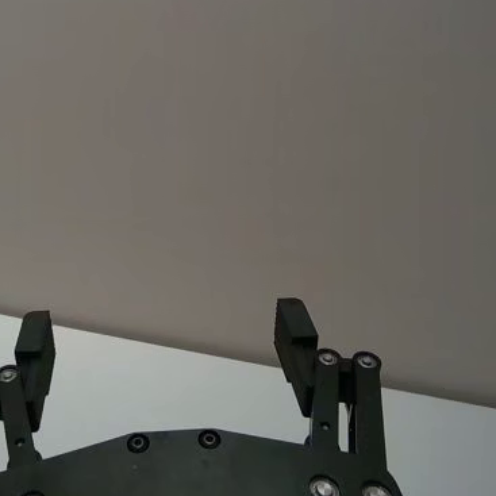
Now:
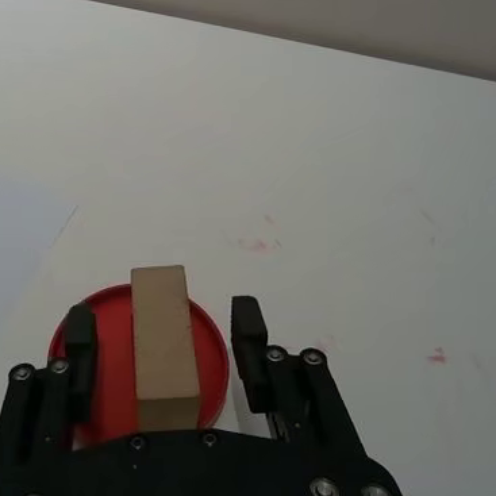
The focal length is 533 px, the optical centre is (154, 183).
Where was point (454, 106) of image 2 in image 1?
[461, 439]
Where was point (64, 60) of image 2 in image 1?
[130, 412]
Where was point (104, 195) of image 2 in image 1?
out of view
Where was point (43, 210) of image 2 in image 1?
out of view
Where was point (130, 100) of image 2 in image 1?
hidden
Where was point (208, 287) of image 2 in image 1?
out of view
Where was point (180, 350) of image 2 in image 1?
out of view
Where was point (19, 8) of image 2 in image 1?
[85, 356]
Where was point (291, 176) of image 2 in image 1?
out of view
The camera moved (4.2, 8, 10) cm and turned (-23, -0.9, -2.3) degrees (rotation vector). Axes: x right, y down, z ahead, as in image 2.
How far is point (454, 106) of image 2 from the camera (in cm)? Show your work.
Match in image 1: (461, 439)
Lens distortion: too large to triangulate
Depth ≈ 32.7 cm
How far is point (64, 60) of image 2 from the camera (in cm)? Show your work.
Match in image 1: (130, 412)
Lens distortion: small
Without the rotation = (130, 412) rotated by (23, 0.9, 2.3) degrees = (136, 184)
Shift in y = 184 − 60 = 124 px
Pixels from centre = 184 − 183 = 1 px
Depth = (focal length × move down − pixels from centre × move ahead) ÷ shift = (533 × 8 − 1 × 10) ÷ 124 = (4264 − 10) ÷ 124 = 4254 ÷ 124 = 34.3 cm
